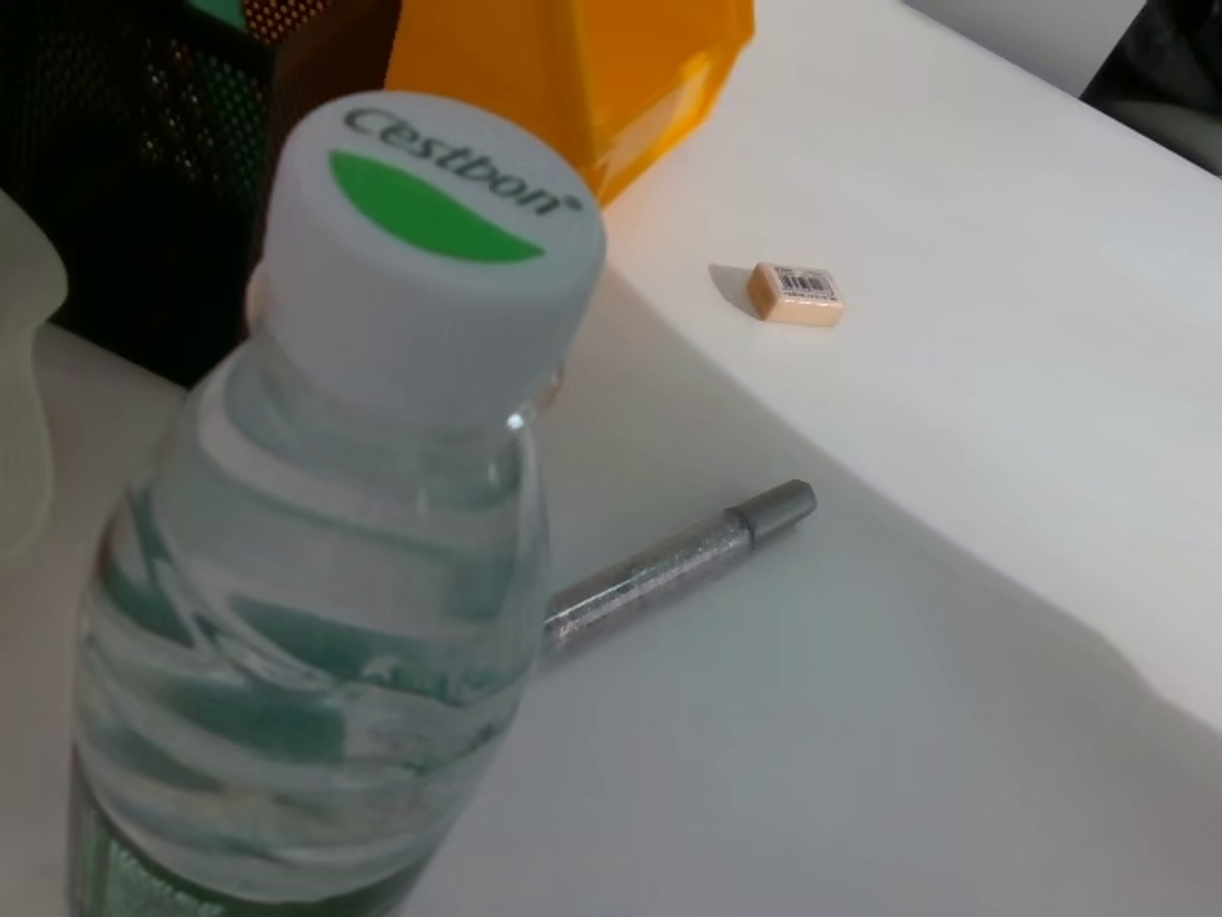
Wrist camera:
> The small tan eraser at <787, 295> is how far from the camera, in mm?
424
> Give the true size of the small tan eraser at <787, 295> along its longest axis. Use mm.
34
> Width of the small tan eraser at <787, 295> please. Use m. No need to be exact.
0.02
